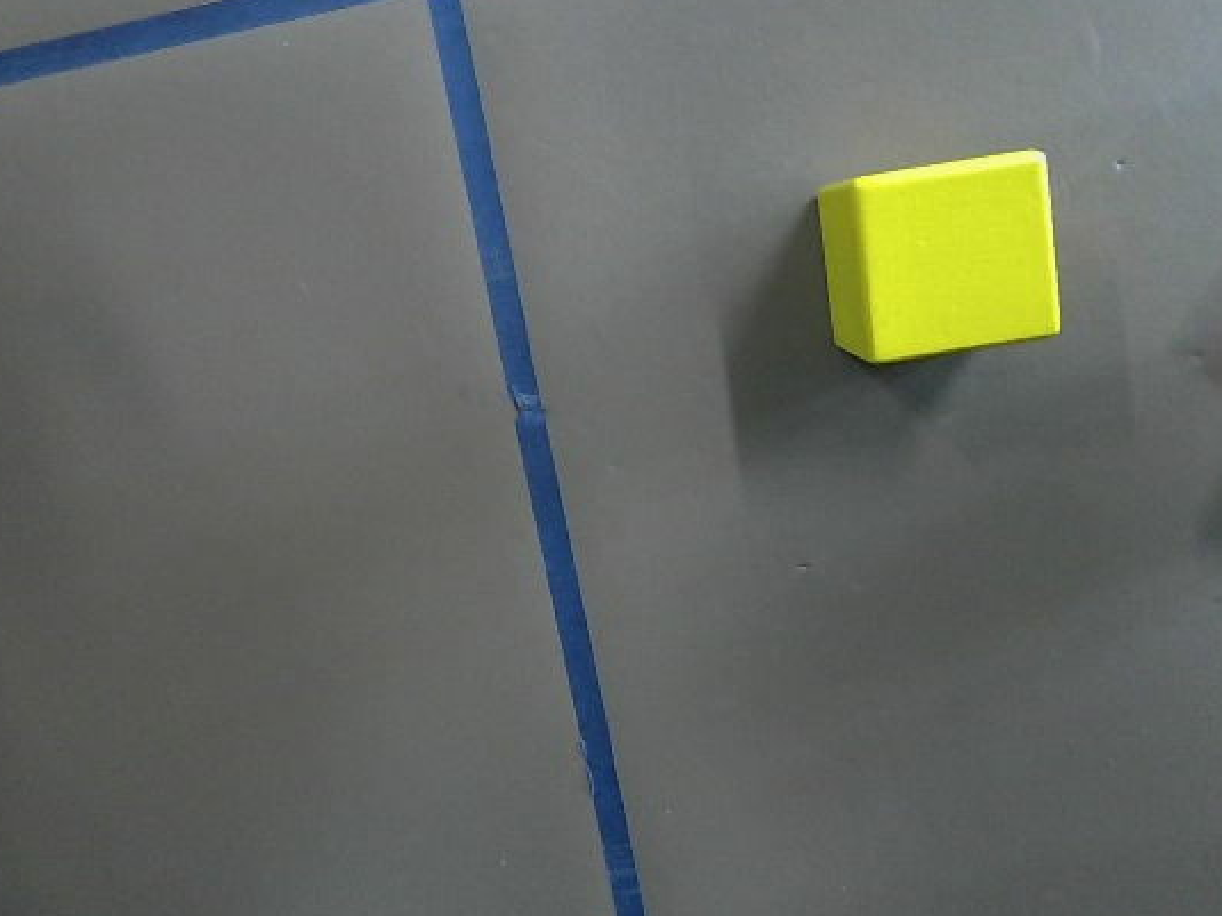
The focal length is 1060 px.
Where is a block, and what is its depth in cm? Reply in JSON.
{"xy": [939, 252], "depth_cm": 27.5}
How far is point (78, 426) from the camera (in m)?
0.342
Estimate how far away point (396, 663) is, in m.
0.350
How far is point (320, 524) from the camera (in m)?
0.343
